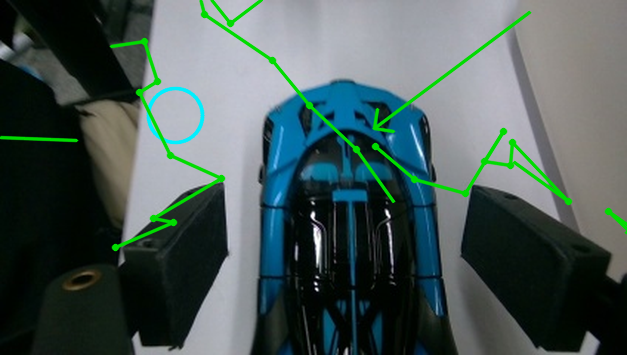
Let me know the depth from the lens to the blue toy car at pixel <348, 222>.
Approx. 105 mm
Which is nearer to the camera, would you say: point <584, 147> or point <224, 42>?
Point <584, 147>
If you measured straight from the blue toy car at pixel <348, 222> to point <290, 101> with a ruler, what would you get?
Approx. 63 mm
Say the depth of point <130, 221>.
Approx. 144 mm
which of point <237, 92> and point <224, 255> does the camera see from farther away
Point <237, 92>
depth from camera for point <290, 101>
Approx. 140 mm
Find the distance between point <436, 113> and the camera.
Approx. 157 mm
